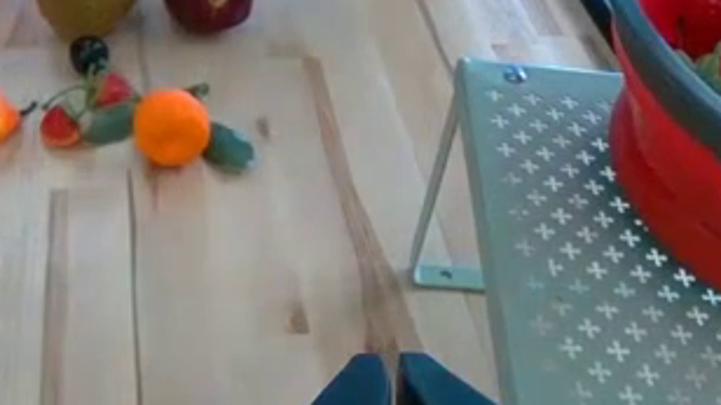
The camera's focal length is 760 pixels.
**Question:** Less than 50 cm from the camera: is that where the spot at [586, 216] is?
A: Yes B: No
**Answer:** A

**Question:** what depth is the spot at [125, 392] at
A: 18 cm B: 68 cm C: 132 cm D: 35 cm
**Answer:** D

**Question:** Let me know the depth of the spot at [261, 188].
A: 45 cm B: 22 cm
**Answer:** A

**Question:** Distance to the spot at [211, 200] exceeds distance to the spot at [651, 265] by how much?
A: 17 cm B: 30 cm C: 51 cm
**Answer:** A

**Question:** how far away is the spot at [530, 43] from the camera in this shot
A: 123 cm B: 58 cm C: 28 cm
**Answer:** B

**Question:** What is the distance between the camera and the spot at [623, 361]?
A: 23 cm B: 94 cm C: 47 cm
**Answer:** A

